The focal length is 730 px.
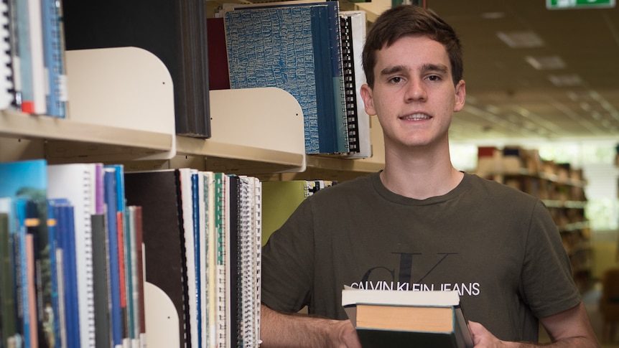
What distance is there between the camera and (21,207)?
2.54 ft

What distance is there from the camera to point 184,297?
110cm

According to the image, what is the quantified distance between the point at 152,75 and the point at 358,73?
795mm

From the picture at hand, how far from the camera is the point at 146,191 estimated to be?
1082mm

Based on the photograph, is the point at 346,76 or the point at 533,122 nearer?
the point at 346,76

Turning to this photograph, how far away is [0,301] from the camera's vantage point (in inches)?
28.8

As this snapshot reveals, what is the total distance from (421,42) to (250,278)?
643 mm

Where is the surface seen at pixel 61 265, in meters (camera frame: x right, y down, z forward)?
(-0.28, 0.10, 0.83)

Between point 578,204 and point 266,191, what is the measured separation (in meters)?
12.7

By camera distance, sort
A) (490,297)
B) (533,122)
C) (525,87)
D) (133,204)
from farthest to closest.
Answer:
1. (533,122)
2. (525,87)
3. (490,297)
4. (133,204)

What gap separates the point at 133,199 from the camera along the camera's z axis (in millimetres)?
1087

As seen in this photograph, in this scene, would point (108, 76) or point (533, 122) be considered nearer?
point (108, 76)

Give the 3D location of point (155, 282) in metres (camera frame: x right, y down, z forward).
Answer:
(-0.23, 0.16, 1.08)

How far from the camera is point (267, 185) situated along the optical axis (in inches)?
69.2

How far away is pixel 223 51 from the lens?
180 centimetres

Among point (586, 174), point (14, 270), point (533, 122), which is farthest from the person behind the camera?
point (586, 174)

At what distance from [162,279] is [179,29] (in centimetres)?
39

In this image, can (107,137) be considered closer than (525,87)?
Yes

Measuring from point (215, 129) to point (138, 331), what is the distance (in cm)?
74

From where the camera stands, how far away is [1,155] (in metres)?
1.09

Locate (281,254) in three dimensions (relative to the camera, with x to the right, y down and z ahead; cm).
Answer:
(-6, 18, 160)

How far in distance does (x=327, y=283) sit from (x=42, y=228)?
885 mm

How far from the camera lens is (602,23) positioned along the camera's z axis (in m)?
6.80
